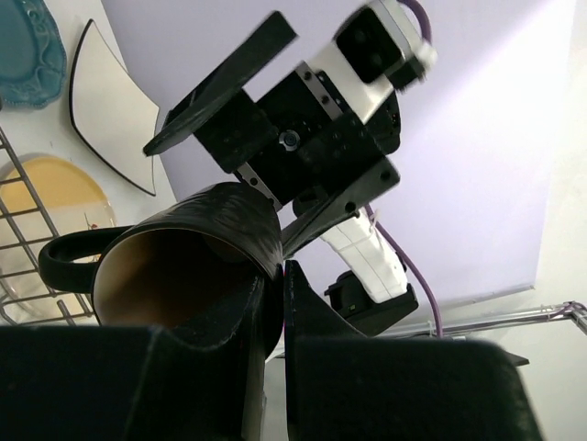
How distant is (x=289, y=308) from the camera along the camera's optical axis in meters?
0.093

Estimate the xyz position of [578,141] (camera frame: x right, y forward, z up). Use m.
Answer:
(0.644, 0.799, 0.184)

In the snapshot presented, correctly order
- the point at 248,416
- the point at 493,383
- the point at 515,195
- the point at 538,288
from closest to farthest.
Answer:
the point at 493,383
the point at 248,416
the point at 515,195
the point at 538,288

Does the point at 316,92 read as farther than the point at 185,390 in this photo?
Yes

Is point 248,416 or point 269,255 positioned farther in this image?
point 269,255

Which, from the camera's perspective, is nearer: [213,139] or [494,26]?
[213,139]

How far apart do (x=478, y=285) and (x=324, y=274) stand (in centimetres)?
42.6

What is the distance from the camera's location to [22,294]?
37.7 cm

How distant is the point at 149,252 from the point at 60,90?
0.438 metres

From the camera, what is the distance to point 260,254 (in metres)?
0.122

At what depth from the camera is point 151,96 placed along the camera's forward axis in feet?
2.484

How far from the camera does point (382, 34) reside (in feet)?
0.727

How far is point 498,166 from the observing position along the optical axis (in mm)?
823

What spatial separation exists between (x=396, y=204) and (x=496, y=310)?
46.7 centimetres

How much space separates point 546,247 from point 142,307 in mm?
1062

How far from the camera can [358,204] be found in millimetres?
243

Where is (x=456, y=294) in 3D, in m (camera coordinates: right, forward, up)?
(0.454, 0.989, -0.198)

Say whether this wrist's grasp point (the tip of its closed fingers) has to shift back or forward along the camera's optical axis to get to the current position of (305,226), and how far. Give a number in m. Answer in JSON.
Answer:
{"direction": "forward", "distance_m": 0.076}

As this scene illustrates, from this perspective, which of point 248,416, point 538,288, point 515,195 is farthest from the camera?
point 538,288

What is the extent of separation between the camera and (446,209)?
871 millimetres

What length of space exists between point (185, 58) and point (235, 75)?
592 mm

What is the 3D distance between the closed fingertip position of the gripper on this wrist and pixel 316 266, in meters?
0.809

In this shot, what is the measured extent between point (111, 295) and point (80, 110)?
0.486 m

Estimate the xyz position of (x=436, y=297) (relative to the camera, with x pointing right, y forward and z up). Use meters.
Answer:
(0.399, 0.991, -0.206)

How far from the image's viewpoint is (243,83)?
22.3cm

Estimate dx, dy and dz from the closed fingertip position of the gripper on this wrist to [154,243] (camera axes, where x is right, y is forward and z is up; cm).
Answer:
(-5.5, 0.9, 0.9)

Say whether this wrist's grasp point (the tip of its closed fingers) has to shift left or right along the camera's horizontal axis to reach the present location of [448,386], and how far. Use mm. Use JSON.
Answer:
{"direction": "right", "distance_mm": 20}
